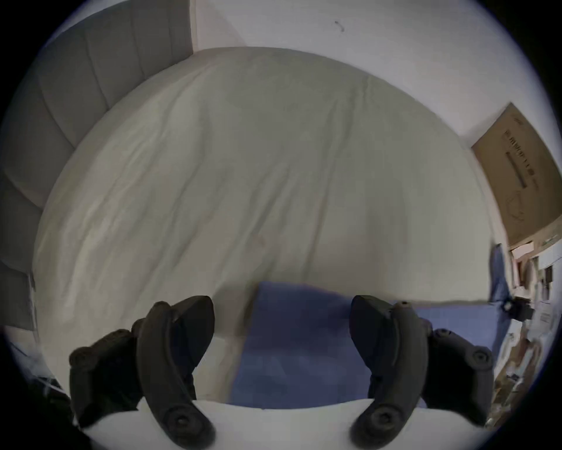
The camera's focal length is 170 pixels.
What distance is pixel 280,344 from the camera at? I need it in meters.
~0.098 m
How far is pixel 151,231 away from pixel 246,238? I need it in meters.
~0.086 m
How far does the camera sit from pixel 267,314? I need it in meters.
~0.105 m
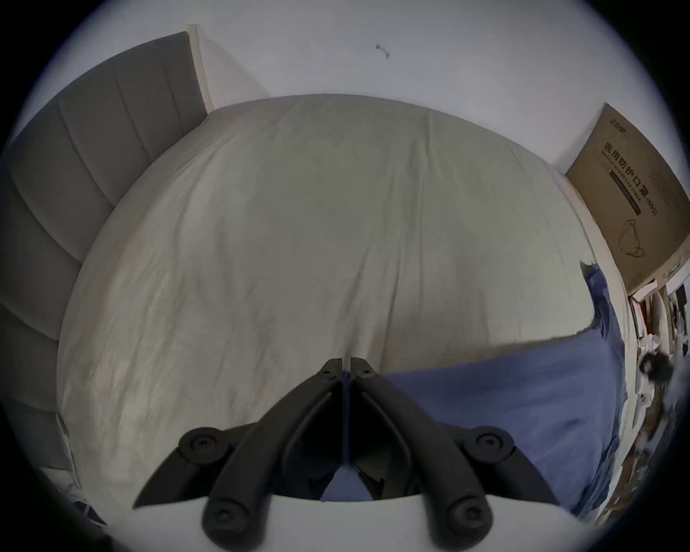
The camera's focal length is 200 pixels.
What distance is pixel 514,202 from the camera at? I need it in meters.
~0.260 m
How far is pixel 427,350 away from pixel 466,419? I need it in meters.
~0.076 m
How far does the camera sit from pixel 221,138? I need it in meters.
~0.316 m
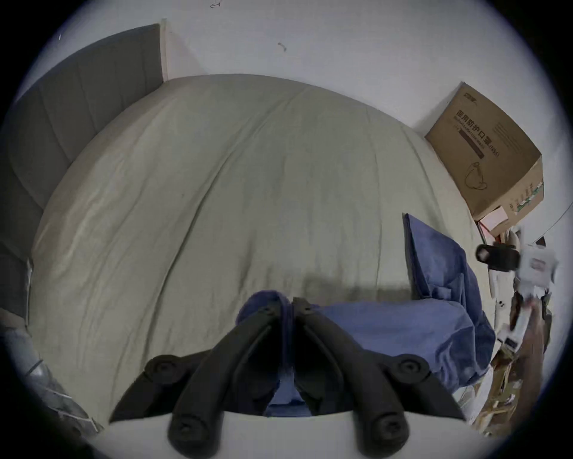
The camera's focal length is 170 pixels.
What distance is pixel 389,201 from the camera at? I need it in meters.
~0.285 m
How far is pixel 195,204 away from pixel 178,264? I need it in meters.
~0.083 m
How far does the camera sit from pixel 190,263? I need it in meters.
~0.171 m
